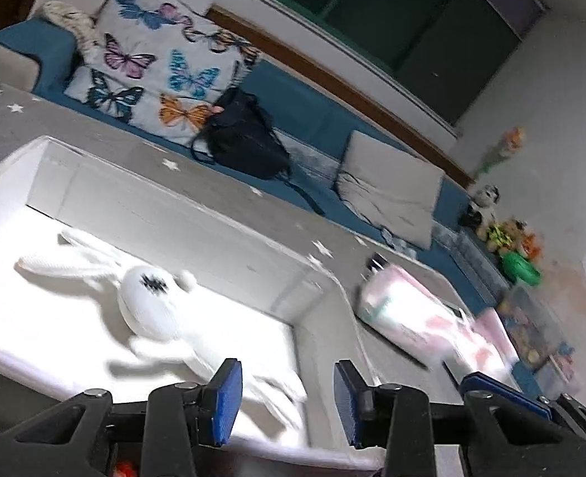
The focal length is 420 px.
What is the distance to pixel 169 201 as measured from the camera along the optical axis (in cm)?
31.4

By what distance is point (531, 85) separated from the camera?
2476 mm

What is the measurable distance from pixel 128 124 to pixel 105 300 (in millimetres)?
1207

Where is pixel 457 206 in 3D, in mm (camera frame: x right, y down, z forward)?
(1034, -211, 2466)

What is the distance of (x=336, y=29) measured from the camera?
2459 millimetres

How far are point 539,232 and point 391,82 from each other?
1.341 m

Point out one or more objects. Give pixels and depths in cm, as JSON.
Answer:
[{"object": "white plush rabbit", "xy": [154, 306], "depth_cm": 25.0}, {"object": "black bag", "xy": [248, 144], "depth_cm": 146.2}]

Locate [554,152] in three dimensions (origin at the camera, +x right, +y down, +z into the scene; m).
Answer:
(1.640, -0.569, 2.199)

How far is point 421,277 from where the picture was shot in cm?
75.2

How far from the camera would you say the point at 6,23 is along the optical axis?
1.482 m

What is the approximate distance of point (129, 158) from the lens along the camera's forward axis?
467 mm

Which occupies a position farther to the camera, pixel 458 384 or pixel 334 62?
pixel 334 62

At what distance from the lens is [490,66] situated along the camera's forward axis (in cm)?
277.6

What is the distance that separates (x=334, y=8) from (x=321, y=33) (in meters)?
0.286

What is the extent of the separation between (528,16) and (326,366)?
343.6 cm

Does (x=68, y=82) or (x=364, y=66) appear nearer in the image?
(x=68, y=82)

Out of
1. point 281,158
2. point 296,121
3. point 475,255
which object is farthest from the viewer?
point 475,255

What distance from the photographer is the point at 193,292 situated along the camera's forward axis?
275 mm
